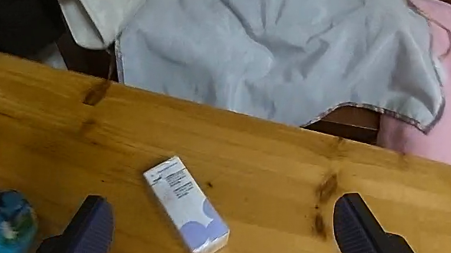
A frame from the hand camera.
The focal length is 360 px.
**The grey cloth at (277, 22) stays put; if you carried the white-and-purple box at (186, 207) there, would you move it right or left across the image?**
Right

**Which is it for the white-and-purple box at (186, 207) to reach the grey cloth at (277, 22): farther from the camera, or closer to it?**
Farther

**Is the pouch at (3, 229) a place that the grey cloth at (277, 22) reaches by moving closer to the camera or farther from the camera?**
Closer

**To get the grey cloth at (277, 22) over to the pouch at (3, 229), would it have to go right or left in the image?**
Left

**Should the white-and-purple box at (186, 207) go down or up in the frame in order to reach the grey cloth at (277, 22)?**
Up

